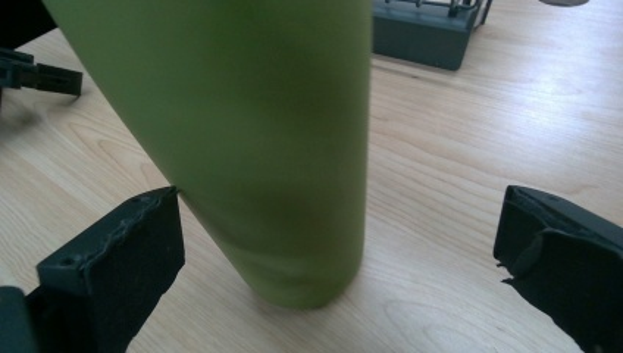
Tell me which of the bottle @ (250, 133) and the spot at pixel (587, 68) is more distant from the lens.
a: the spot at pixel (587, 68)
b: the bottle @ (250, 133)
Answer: a
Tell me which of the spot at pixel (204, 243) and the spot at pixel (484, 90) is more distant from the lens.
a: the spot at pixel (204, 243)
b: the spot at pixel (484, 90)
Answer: b
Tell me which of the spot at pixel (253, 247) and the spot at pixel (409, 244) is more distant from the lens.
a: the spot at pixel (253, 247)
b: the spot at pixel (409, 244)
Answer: b
